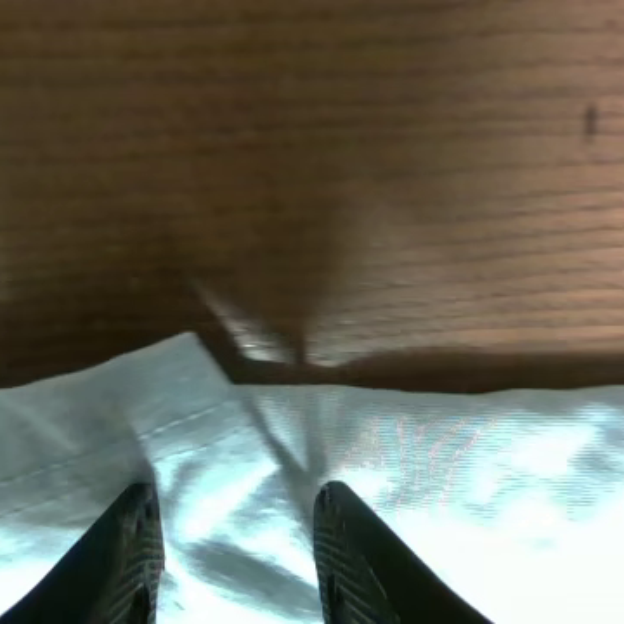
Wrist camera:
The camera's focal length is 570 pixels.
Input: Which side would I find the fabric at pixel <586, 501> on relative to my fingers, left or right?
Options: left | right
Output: right
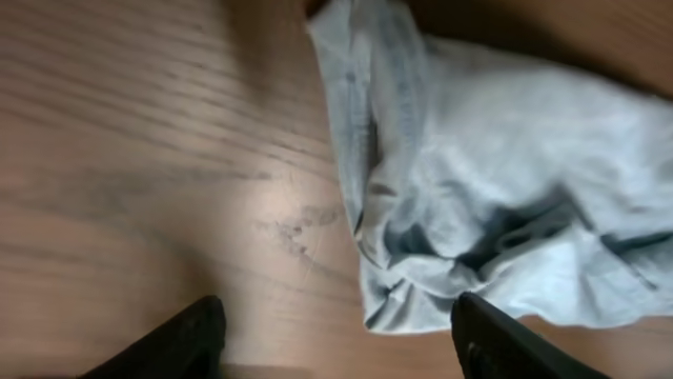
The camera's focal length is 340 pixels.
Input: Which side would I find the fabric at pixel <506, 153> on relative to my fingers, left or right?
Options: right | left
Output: right
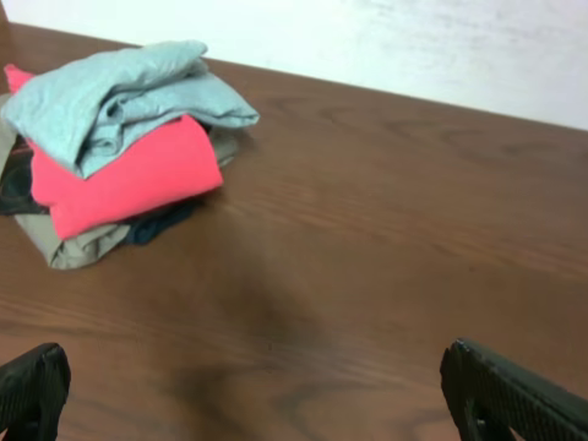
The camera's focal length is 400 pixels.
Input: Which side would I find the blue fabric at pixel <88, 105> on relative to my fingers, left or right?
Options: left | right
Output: left
